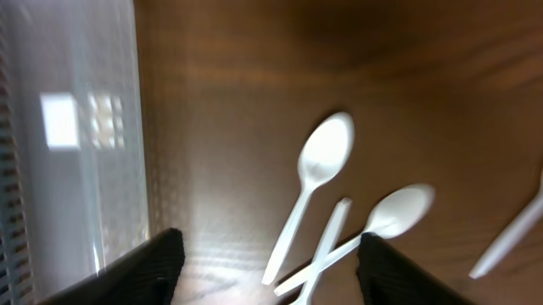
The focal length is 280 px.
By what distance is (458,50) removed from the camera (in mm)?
240

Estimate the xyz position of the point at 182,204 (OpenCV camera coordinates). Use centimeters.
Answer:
(-8.0, 4.9, 25.4)

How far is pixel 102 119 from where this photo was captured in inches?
9.32

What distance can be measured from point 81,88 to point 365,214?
0.906 feet

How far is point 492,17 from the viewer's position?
0.237 m

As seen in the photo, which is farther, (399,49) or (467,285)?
(467,285)

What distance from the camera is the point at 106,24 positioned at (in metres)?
0.230

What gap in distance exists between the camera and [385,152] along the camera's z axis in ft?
0.821

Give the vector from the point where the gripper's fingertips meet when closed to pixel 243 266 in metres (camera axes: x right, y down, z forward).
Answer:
(-0.024, 0.075, 0.168)

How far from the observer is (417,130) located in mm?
248

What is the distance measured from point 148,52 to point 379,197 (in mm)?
245

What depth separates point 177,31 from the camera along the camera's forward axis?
235mm

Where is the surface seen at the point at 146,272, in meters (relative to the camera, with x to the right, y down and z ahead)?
(-0.033, 0.032, 0.073)

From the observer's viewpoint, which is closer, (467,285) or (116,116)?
(116,116)

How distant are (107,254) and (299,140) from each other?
0.208 m

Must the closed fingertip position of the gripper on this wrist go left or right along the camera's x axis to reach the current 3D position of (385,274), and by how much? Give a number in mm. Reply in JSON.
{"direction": "right", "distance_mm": 33}

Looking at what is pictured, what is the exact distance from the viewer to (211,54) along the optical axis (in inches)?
9.37

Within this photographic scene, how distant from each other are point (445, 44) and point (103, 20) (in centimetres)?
29.5

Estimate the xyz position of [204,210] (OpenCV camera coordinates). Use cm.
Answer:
(-6.0, 5.5, 25.5)

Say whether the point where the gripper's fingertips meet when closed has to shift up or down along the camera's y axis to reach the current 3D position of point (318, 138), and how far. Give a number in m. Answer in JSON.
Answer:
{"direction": "up", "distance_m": 0.046}

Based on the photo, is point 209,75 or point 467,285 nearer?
point 209,75

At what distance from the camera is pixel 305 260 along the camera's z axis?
0.861 feet

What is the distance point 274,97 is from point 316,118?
0.138ft

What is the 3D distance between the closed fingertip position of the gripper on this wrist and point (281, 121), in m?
0.163

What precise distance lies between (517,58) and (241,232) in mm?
293
